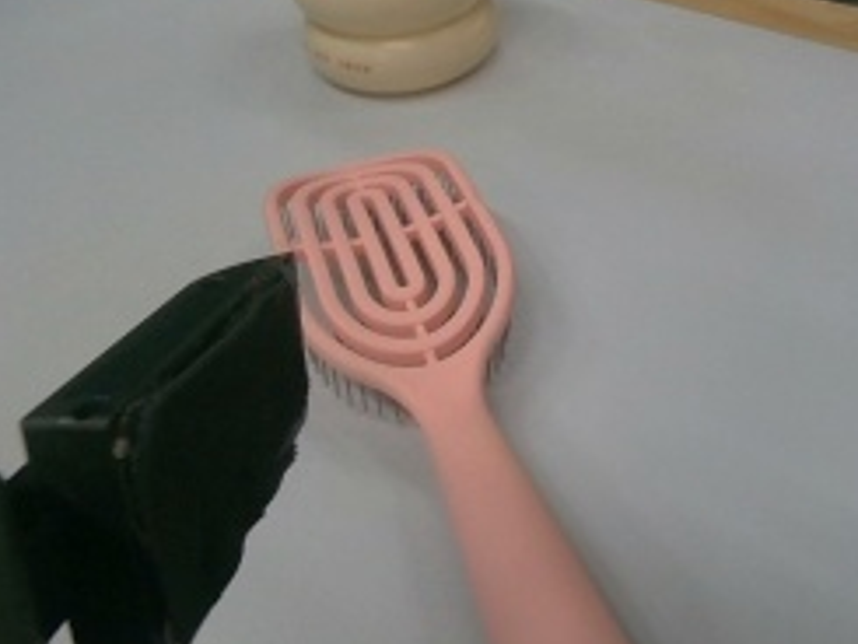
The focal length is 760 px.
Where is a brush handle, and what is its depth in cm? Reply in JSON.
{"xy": [555, 631], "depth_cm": 16.6}
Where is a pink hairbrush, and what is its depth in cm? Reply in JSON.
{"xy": [383, 225], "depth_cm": 26.4}
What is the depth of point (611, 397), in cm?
24.6
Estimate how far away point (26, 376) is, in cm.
26.0
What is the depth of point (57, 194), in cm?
33.8
